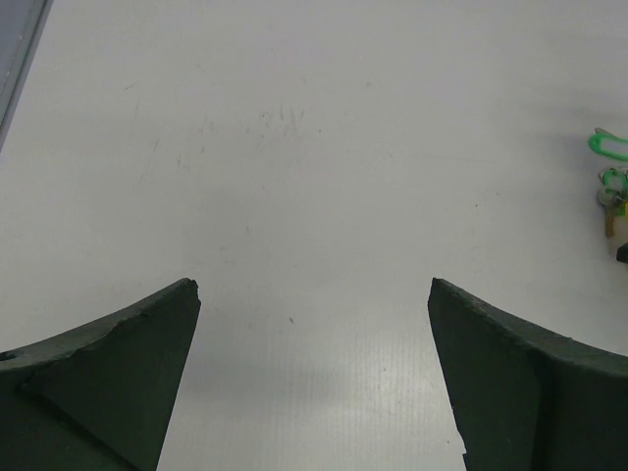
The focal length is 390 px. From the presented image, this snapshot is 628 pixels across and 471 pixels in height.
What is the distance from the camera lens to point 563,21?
0.448m

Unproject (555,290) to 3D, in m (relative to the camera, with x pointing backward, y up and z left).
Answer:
(-0.354, -0.048, -0.224)

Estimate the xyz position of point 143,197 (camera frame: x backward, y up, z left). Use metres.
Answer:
(-0.357, 0.039, 0.159)

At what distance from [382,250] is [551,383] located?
0.285m

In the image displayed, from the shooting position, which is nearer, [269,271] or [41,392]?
[41,392]

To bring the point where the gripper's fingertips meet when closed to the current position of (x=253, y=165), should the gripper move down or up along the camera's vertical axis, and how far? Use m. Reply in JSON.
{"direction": "up", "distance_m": 0.090}

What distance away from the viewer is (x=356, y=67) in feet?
1.353

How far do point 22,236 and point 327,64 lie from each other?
340 mm

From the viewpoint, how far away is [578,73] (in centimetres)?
42.8

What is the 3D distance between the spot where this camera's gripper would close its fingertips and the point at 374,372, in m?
0.205

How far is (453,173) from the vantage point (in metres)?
0.382

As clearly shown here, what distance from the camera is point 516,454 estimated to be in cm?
8.4

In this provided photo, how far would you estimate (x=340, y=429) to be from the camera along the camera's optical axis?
31.1 centimetres

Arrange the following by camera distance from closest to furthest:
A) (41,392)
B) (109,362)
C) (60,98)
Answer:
(41,392)
(109,362)
(60,98)

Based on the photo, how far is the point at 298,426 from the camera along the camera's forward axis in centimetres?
31.0

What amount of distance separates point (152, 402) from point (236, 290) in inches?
9.10

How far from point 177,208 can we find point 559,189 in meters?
0.376

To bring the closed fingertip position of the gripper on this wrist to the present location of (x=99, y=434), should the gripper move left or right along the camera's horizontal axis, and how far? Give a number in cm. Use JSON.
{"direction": "left", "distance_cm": 4.6}

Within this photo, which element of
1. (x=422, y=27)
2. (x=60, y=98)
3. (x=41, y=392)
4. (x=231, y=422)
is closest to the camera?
(x=41, y=392)

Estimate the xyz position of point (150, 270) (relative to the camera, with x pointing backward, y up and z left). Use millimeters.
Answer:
(-339, -27, 145)

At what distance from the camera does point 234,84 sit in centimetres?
39.7

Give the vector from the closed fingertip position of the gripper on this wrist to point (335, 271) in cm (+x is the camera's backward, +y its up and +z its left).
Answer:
(-19.8, -1.1, -1.8)

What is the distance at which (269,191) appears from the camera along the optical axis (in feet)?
1.200

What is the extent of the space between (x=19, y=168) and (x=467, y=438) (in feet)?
1.399

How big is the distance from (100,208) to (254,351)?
0.636 feet

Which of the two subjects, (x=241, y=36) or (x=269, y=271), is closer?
(x=269, y=271)
